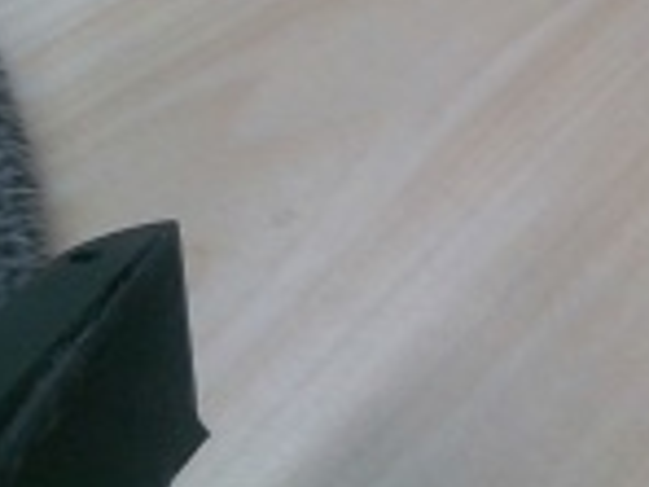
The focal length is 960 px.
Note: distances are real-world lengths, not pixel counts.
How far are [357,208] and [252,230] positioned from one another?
0.02 m

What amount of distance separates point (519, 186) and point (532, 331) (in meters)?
0.03

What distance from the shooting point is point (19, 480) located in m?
0.07

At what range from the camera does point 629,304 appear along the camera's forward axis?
167 millimetres

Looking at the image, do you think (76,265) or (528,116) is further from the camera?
(528,116)

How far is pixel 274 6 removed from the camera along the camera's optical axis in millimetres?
197

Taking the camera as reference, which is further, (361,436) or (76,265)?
(361,436)

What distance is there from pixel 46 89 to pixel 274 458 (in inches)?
3.23

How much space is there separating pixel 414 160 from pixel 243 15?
4.8cm

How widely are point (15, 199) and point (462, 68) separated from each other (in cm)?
8.8

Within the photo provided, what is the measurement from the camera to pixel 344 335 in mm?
162

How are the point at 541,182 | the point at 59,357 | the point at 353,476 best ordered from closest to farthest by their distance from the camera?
the point at 59,357 → the point at 353,476 → the point at 541,182

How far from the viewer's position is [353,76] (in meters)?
0.19

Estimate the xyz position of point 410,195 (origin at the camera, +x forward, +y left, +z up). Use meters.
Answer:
(0.176, -0.016, 0.009)

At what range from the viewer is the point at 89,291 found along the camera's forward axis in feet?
0.28

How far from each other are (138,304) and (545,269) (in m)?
0.10

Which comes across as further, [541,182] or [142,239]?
[541,182]

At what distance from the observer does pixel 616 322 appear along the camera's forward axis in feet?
0.54

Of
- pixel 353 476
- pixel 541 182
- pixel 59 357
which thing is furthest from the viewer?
pixel 541 182

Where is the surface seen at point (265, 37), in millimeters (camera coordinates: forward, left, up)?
(193, 11, 41)

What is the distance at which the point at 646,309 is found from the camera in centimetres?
16.6

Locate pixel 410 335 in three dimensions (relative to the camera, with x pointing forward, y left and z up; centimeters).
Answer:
(16.2, -1.5, -1.6)

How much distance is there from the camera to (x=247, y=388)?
15.7cm
